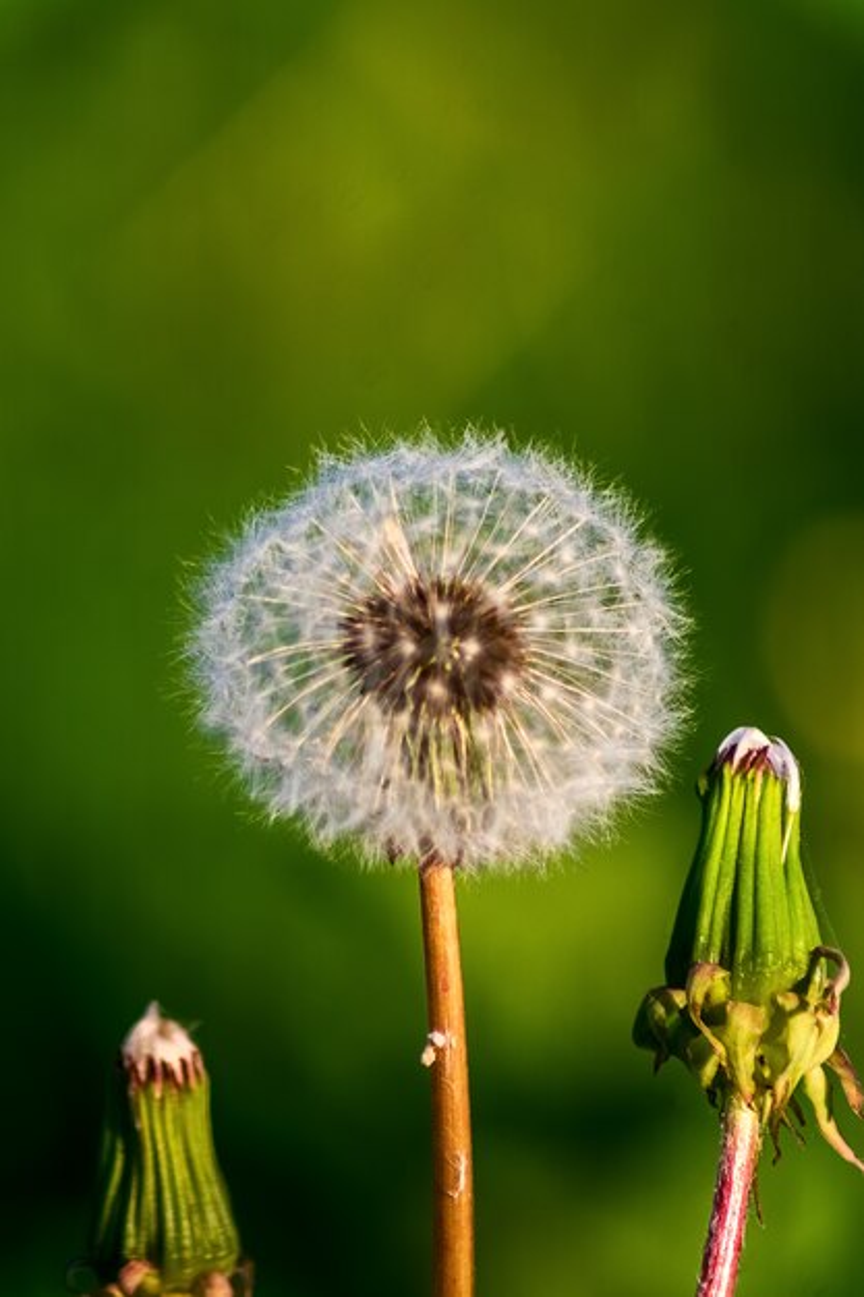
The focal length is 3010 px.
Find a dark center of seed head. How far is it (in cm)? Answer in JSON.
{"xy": [434, 647], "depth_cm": 26.5}
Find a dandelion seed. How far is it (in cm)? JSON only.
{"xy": [442, 653], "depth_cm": 26.4}
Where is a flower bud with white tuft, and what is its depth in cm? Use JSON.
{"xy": [162, 1175], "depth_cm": 23.0}
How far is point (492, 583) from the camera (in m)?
0.28
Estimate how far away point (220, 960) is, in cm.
36.4
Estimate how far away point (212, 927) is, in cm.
36.5
